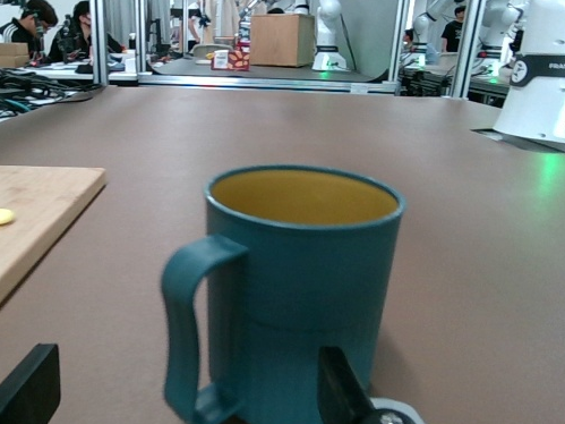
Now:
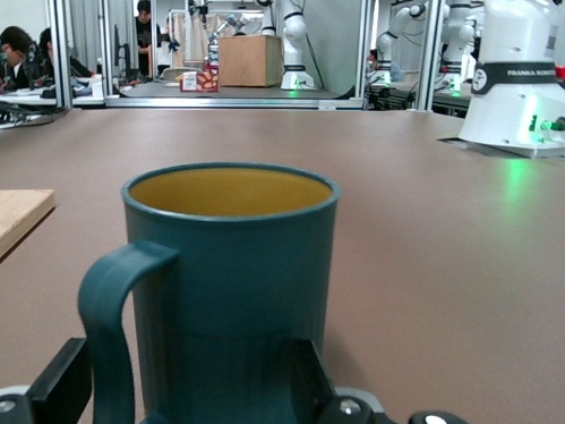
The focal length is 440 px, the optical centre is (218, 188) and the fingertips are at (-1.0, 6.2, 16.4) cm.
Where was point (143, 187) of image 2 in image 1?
[220, 187]
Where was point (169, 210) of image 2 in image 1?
[243, 211]
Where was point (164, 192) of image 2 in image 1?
[238, 192]
